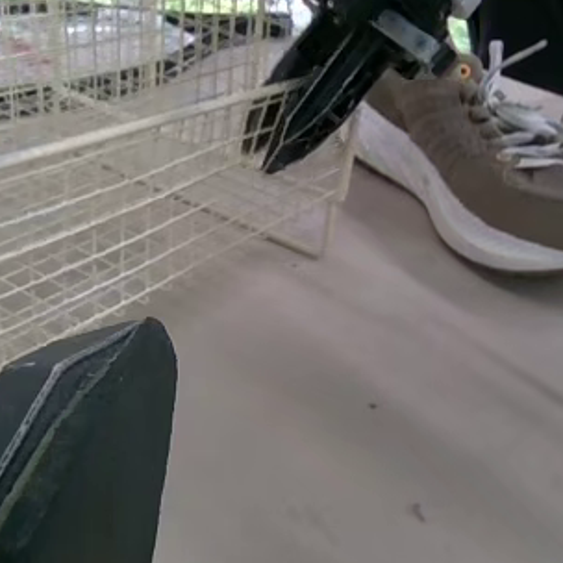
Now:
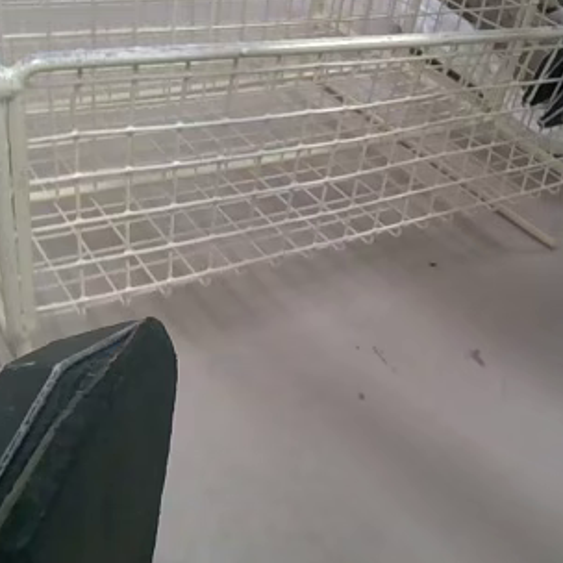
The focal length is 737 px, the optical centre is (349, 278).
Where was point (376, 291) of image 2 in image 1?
[310, 449]
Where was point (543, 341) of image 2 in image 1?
[485, 493]
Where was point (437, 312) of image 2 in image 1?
[374, 468]
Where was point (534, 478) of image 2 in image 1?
out of view
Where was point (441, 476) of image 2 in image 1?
out of view
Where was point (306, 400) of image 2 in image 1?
out of view
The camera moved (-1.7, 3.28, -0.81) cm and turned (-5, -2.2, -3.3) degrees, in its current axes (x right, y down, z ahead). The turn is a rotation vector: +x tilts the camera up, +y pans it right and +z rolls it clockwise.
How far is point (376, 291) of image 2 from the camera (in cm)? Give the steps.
Same point in image 1: (310, 449)
Lens distortion: small
Without the rotation = (310, 449) rotated by (5, 2.2, 3.3) degrees = (331, 381)
Shift in y = 381 - 291 = 90 px
Pixels from centre = 381 - 278 = 103 px
Depth = (focal length * move down - pixels from centre * move ahead) / shift = (737 * 3.28 - 103 * (-0.81)) / 90 = (2417.36 - (-83.43)) / 90 = 2500.79 / 90 = 27.8 cm
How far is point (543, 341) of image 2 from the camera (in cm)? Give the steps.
Same point in image 1: (485, 493)
Lens distortion: small
Without the rotation = (485, 493) rotated by (5, 2.2, 3.3) degrees = (501, 434)
Shift in y = 434 - 341 = 93 px
Pixels from centre = 434 - 278 = 156 px
Depth = (focal length * move down - pixels from centre * move ahead) / shift = (737 * 3.28 - 156 * (-0.81)) / 93 = (2417.36 - (-126.36)) / 93 = 2543.72 / 93 = 27.4 cm
